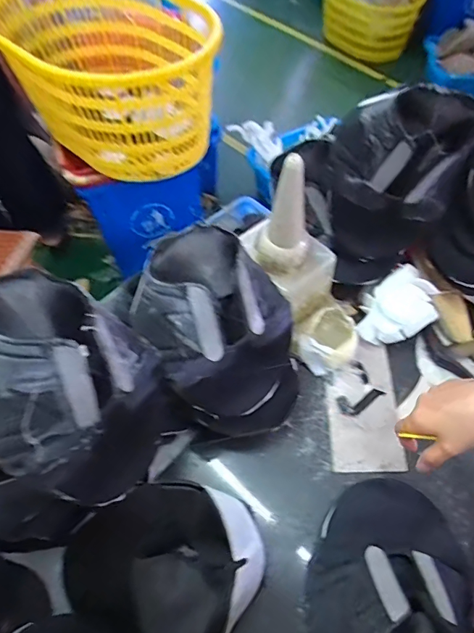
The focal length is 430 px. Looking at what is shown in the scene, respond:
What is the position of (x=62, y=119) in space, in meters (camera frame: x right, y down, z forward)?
(-0.428, -0.483, 1.155)

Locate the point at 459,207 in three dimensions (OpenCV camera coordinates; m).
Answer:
(0.293, -0.142, 0.553)

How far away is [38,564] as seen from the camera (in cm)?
45.6

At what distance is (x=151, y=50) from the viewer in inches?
53.84

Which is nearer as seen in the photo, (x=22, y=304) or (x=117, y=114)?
(x=22, y=304)

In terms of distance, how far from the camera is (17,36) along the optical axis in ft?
4.095

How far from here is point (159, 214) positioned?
4.721 ft

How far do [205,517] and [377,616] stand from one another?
0.617 ft

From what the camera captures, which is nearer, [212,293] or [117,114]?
[212,293]

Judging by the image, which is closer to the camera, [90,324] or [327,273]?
[90,324]

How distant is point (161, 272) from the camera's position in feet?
1.494

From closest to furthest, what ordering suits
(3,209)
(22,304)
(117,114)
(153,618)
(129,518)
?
(22,304) → (153,618) → (129,518) → (117,114) → (3,209)

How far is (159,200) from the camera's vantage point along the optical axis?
4.625ft

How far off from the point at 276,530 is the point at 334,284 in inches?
13.77

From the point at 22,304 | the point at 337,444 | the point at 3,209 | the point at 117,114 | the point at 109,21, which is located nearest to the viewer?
the point at 22,304

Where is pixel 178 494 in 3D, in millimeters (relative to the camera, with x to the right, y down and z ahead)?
(-59, 182, 423)

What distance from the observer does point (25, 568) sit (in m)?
0.453

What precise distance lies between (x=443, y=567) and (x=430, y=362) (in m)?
0.272

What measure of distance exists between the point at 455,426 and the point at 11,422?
37.6 centimetres

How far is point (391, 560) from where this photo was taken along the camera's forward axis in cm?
42.0

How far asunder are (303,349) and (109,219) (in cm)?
102.7

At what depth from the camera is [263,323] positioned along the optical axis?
1.599ft

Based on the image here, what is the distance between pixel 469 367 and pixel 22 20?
1.371 metres
